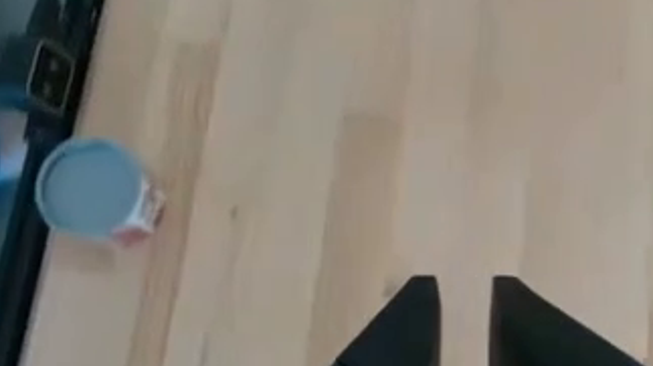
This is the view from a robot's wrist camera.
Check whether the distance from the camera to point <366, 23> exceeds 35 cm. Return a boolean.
True
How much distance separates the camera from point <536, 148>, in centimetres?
The camera is 47.3 cm from point <536, 148>.
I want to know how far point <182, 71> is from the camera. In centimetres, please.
I'd estimate 50.5 cm.
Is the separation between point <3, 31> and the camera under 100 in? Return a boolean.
True
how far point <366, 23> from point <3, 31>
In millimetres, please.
Estimated: 1150 mm.
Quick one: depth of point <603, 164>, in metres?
Somewhere near 0.467 m.
